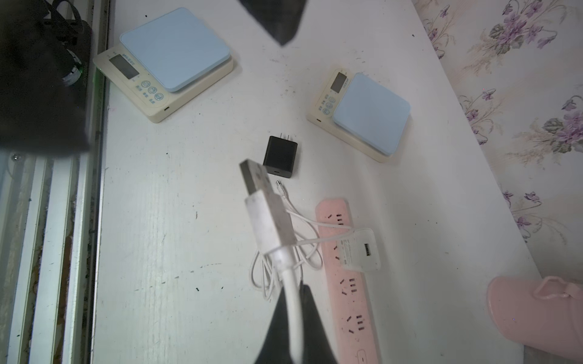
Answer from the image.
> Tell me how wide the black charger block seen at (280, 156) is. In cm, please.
4.6 cm
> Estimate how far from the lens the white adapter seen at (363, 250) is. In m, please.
0.238 m
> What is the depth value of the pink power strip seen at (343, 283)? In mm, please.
278 mm
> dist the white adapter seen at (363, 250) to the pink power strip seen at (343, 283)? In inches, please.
2.7 in
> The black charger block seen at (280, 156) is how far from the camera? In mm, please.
317 mm
